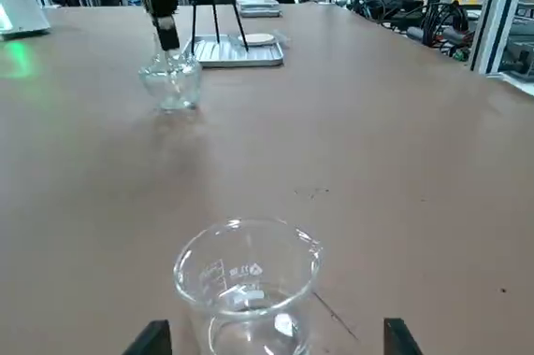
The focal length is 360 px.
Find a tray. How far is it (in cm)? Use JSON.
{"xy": [229, 54], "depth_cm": 72.9}
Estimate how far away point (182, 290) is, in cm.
13.9
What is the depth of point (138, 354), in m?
0.11
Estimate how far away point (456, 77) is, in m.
0.65
